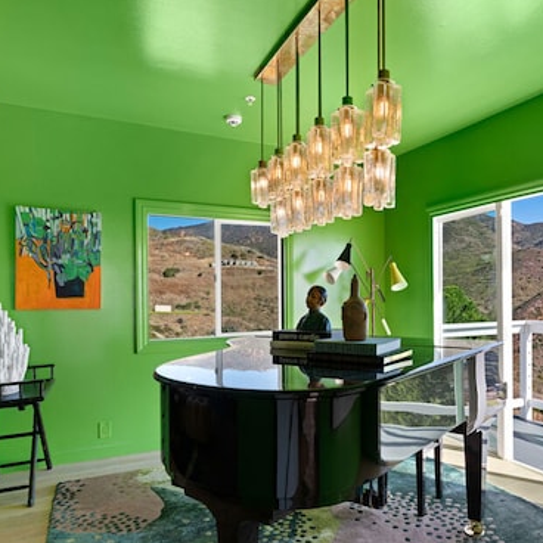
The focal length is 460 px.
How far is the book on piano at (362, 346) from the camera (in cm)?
191.7
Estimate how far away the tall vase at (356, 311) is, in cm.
199.6
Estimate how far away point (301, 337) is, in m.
2.342
